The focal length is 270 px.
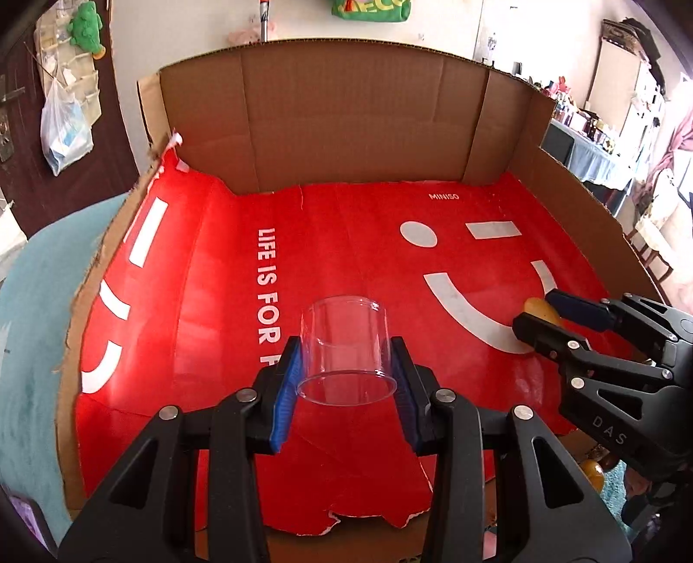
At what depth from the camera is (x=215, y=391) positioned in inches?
4.60

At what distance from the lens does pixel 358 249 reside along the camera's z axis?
0.627ft

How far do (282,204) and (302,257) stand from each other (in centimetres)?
6.7

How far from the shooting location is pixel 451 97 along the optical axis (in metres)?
0.19

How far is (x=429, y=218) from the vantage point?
224 millimetres

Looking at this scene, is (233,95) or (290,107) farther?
(290,107)

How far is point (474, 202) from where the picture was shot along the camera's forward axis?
9.79 inches

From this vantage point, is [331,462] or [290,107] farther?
[290,107]

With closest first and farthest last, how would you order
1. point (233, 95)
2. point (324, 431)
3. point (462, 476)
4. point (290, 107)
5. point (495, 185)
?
1. point (462, 476)
2. point (324, 431)
3. point (233, 95)
4. point (290, 107)
5. point (495, 185)

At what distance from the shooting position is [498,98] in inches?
7.30

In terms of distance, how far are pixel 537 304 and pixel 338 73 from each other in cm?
22.4

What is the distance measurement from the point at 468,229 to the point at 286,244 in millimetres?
159

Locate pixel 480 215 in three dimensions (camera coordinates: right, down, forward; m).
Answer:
(0.136, -0.061, 0.237)

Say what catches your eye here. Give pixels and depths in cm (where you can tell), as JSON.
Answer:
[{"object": "ball", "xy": [539, 308], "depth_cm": 14.7}, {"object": "box", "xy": [347, 117], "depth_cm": 19.5}, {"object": "clear cup", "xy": [344, 346]}, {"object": "red sheet", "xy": [216, 303], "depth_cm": 15.0}]

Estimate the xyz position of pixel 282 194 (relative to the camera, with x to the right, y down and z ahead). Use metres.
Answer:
(-0.056, -0.074, 0.231)

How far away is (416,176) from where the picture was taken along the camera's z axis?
252 mm

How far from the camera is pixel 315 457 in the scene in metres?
0.10

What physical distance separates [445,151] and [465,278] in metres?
0.14
